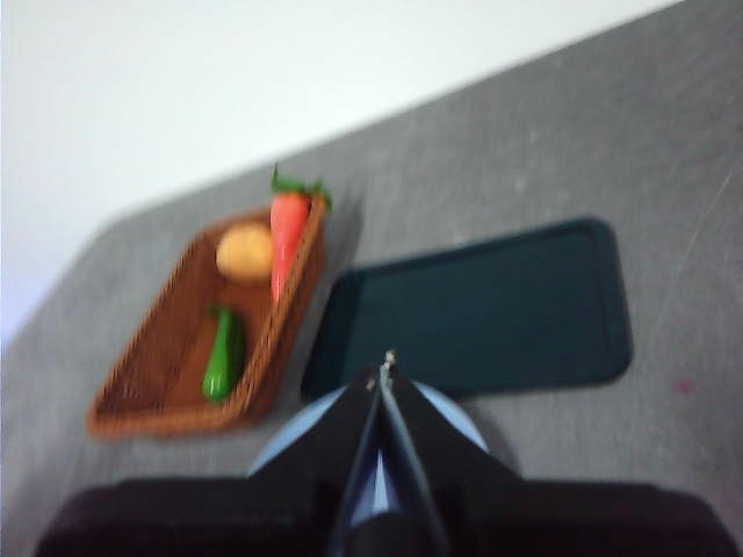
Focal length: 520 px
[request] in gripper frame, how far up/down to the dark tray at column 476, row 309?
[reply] 10.5 centimeters down
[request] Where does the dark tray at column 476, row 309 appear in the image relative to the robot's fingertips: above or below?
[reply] Above
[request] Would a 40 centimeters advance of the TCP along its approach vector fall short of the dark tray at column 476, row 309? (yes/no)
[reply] No
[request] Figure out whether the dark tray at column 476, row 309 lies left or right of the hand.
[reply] Right
